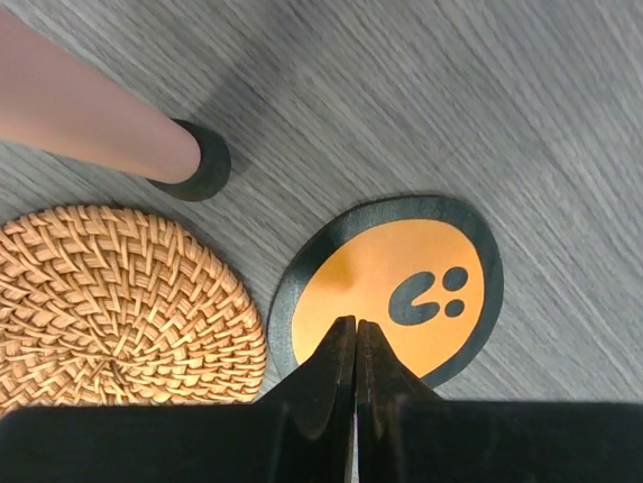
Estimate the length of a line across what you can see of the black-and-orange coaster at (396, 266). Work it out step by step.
Actual span ~ 8.1 cm
Opposite edges: (281, 280), (502, 295)
Apparent span = sqrt((502 - 281)**2 + (295 - 280)**2) = 222 px
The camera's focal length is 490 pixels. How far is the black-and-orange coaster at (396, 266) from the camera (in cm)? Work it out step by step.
Depth = focal length * actual span / apparent span = 490 * 8.1 / 222 = 17.9 cm
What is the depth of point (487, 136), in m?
0.153
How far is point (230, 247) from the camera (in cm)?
15.2
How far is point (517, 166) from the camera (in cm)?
16.0
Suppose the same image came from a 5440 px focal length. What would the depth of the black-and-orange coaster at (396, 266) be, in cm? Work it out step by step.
Depth = focal length * actual span / apparent span = 5440 * 8.1 / 222 = 198.5 cm
